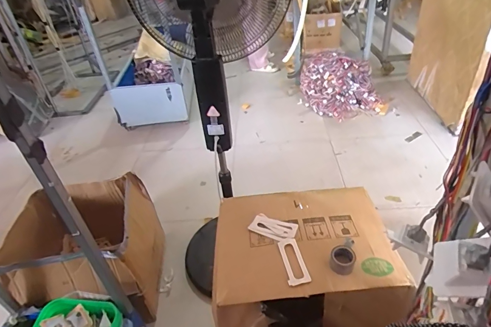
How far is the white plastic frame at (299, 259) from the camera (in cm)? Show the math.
Endpoints: (287, 238), (300, 285)
Real size ≈ 9.9 cm
Size in the image = √((300 - 287)² + (285 - 238)²) = 49 px
Focal length ≈ 330 px
Depth = focal length · real size / size in the image = 330 · 9.9 / 49 = 66.7 cm
